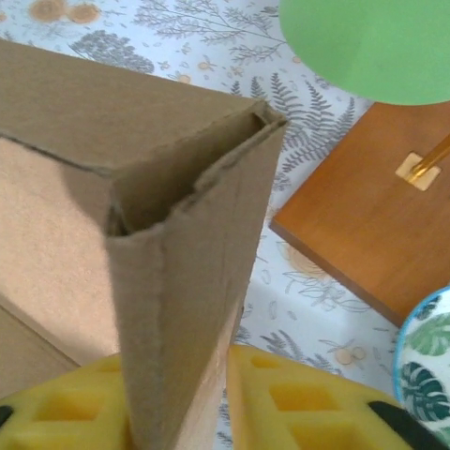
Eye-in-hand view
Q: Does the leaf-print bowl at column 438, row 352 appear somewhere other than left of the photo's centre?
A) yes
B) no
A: A) yes
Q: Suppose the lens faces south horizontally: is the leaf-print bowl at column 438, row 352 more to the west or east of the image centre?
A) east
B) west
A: B) west
